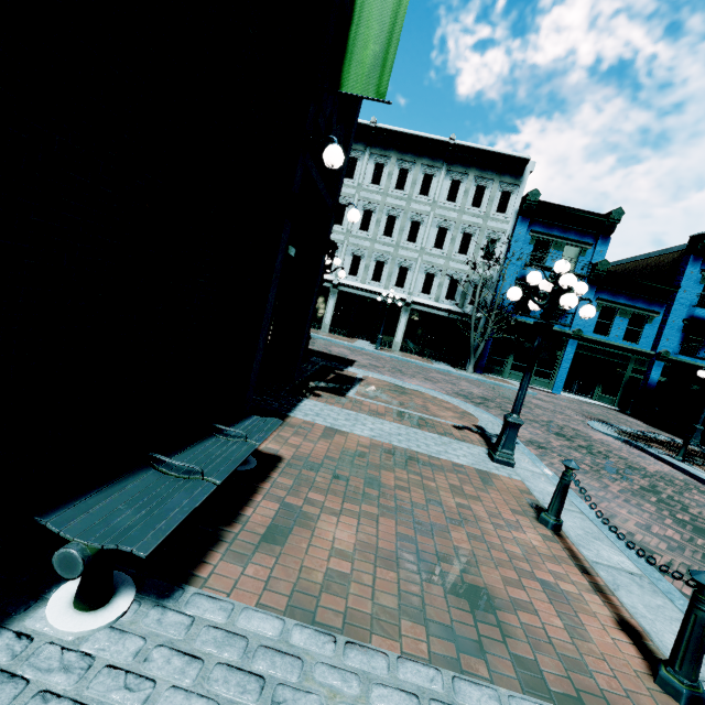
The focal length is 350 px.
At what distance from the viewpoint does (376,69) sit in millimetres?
4945

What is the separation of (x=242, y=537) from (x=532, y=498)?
4.29 meters

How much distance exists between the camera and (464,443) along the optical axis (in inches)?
275

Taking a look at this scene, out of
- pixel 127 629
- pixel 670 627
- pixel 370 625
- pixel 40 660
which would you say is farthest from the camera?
pixel 670 627

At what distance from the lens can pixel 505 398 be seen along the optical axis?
51.2 feet

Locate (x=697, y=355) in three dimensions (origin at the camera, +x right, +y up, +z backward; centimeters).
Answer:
(2119, -17, -2162)

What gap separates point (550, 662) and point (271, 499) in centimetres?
256

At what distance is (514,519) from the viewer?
14.5 ft

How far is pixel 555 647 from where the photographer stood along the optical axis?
2.63 meters

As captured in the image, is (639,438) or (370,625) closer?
(370,625)

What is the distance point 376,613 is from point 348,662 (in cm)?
48

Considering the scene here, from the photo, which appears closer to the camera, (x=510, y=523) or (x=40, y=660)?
(x=40, y=660)

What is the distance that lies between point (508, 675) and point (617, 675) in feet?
3.00

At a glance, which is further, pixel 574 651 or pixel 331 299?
pixel 331 299

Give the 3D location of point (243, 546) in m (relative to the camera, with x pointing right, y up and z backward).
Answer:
(-0.87, -1.56, -2.83)

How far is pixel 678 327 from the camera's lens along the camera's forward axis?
2159 cm

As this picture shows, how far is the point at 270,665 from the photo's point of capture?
1968 mm

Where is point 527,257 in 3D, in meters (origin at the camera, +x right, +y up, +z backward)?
(10.84, 5.92, -21.89)

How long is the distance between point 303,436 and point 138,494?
3.14 meters

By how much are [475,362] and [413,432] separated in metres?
17.6

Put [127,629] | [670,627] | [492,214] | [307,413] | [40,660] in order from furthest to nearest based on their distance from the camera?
1. [492,214]
2. [307,413]
3. [670,627]
4. [127,629]
5. [40,660]

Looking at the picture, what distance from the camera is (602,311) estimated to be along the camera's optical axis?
22.0 metres

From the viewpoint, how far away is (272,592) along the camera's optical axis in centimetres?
248
